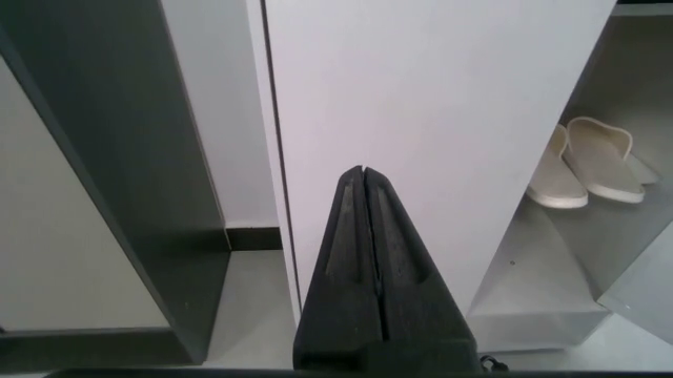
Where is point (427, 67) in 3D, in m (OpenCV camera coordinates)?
(0.069, -0.093, 0.256)

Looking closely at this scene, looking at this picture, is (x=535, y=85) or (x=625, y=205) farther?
(x=625, y=205)

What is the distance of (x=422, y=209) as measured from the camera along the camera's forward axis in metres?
0.353

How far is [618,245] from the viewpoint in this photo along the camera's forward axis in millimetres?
488

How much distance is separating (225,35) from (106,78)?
19.4cm

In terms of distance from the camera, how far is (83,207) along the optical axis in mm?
334

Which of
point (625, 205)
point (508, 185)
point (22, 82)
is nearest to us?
point (22, 82)

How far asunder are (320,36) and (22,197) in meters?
0.317

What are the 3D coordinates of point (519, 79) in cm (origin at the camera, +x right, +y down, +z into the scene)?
(14.2, -8.7, 26.4)

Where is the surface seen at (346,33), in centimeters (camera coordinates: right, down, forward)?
(0.8, -11.0, 23.8)

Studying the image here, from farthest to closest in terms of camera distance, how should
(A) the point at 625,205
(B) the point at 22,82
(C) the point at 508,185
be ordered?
(A) the point at 625,205, (C) the point at 508,185, (B) the point at 22,82

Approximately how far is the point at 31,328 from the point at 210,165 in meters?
0.344

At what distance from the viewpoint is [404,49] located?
246mm

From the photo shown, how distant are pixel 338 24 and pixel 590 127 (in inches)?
16.45

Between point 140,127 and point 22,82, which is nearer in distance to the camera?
point 22,82

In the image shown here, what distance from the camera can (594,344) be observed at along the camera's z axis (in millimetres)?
626

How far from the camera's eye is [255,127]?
581 mm

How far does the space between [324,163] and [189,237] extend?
33.7 centimetres

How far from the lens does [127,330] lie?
1.613 feet

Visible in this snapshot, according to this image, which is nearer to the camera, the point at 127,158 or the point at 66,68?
the point at 66,68

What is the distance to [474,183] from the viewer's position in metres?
0.332

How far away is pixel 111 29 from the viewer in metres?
0.353

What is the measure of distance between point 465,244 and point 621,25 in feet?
1.348
